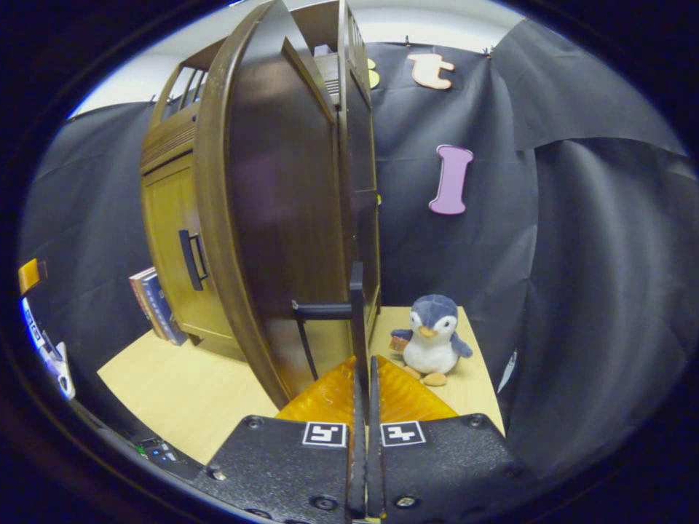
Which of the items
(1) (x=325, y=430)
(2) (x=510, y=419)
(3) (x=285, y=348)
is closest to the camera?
(1) (x=325, y=430)

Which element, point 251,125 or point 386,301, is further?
point 386,301

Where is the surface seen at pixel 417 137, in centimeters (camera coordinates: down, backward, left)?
(-53.4, -73.3, -24.7)

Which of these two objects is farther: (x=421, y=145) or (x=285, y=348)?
(x=421, y=145)

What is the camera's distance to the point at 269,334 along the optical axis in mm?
117

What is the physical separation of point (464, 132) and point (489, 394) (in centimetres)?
97.6

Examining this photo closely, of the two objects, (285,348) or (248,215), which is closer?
(248,215)

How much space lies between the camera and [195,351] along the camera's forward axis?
1.979ft

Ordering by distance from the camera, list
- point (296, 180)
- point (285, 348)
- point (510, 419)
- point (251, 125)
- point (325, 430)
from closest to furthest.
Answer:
1. point (325, 430)
2. point (251, 125)
3. point (285, 348)
4. point (296, 180)
5. point (510, 419)

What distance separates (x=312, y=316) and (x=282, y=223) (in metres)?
0.071

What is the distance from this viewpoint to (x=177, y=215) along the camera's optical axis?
0.413 meters

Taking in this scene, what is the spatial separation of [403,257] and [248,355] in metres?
0.836

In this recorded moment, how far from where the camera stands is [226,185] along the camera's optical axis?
0.273ft

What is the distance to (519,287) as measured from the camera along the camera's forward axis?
0.767 metres

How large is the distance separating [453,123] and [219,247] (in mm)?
961

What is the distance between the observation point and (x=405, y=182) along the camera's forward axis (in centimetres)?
80.0

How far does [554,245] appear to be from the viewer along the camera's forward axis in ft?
1.733

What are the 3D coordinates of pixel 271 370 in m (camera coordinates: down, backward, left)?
(0.070, -0.115, 0.046)

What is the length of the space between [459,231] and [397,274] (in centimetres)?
32.0

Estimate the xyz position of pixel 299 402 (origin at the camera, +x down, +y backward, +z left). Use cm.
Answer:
(7.5, -9.0, 2.5)

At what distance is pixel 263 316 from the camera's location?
11.4cm

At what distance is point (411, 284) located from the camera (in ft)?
3.053

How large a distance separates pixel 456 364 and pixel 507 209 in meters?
0.678
